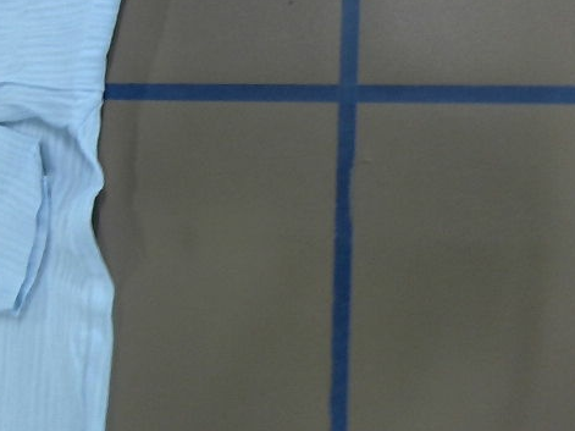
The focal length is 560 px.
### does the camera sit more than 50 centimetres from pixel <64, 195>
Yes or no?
no

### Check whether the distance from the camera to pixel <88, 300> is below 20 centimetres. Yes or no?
no

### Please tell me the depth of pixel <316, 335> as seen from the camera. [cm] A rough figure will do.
31 centimetres

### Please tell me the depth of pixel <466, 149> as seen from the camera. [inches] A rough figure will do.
12 inches

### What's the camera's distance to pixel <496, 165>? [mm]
299 millimetres

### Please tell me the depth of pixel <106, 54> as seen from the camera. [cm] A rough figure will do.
32 centimetres

